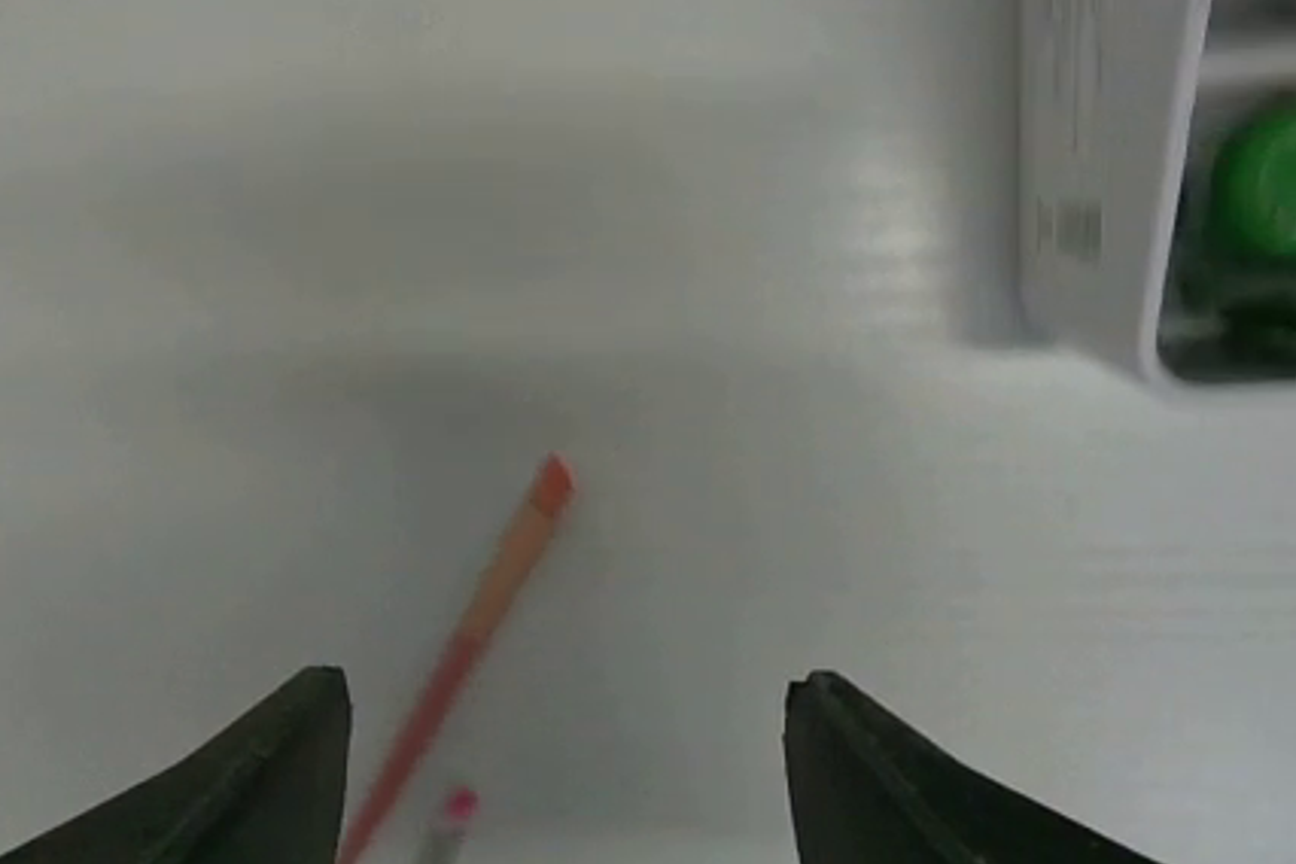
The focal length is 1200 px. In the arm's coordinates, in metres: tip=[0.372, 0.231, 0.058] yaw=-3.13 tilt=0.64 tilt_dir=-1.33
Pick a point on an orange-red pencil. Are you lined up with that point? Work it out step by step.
Orange-red pencil: pixel (527, 530)
Spot straight below the gripper: (640, 532)
Gap right in the picture ~ -0.022 m
Gap up in the picture ~ 0.000 m
Picture right, in the arm's axes = (cos(yaw), sin(yaw)) = (cos(-3.13), sin(-3.13)) = (-1.000, -0.012)
Picture up, in the arm's axes = (-sin(yaw), cos(yaw)) = (0.012, -1.000)
Move = gap right * picture right + gap up * picture up = -0.022 * (-1.000, -0.012) + 0.000 * (0.012, -1.000) = (0.022, 0.000) m
Target = tip + move = (0.372, 0.231) + (0.022, 0.000) = (0.394, 0.231) m
Distance to move = sqrt(0.022**2 + 0.000**2) = 0.022 m
Lined up (within 0.02 m)? 0.022 >= 0.02, so no
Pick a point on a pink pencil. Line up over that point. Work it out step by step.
Pink pencil: pixel (433, 862)
Spot straight below the gripper: (640, 532)
Gap right in the picture ~ -0.043 m
Gap up in the picture ~ -0.072 m
Picture right, in the arm's axes = (cos(yaw), sin(yaw)) = (cos(-3.13), sin(-3.13)) = (-1.000, -0.012)
Picture up, in the arm's axes = (-sin(yaw), cos(yaw)) = (0.012, -1.000)
Move = gap right * picture right + gap up * picture up = -0.043 * (-1.000, -0.012) + (-0.072) * (0.012, -1.000) = (0.042, 0.073) m
Target = tip + move = (0.372, 0.231) + (0.042, 0.073) = (0.414, 0.304) m
Distance to move = sqrt(0.042**2 + 0.073**2) = 0.084 m
Lined up to begin with (within 0.02 m)? 0.084 >= 0.02, so no
